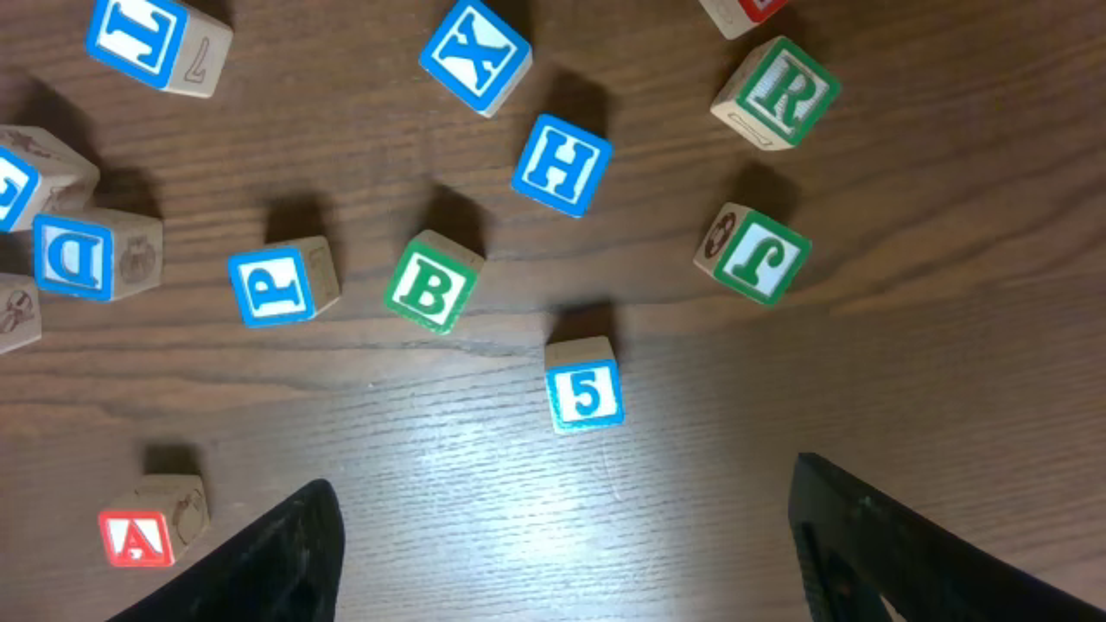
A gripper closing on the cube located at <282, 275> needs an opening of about 3.9 centimeters.
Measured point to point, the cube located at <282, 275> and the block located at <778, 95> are 20.0 centimeters apart.
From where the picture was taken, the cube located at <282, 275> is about 22.0 centimeters away.
